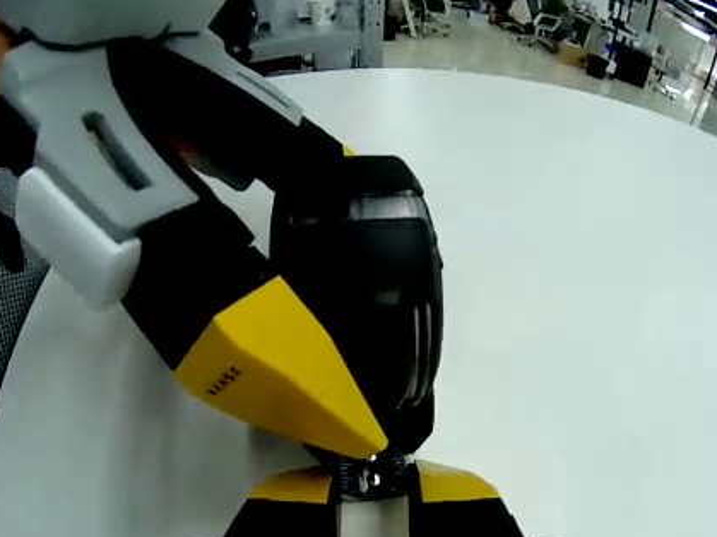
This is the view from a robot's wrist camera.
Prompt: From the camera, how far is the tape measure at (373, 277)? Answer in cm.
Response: Depth: 8.3 cm.

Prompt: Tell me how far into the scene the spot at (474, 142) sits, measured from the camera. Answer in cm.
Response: The spot at (474, 142) sits about 27.7 cm away.

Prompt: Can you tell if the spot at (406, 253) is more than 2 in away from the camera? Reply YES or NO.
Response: YES

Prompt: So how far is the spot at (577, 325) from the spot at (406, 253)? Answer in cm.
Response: My estimate is 12.8 cm.

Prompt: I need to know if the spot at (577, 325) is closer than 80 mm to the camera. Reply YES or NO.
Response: NO

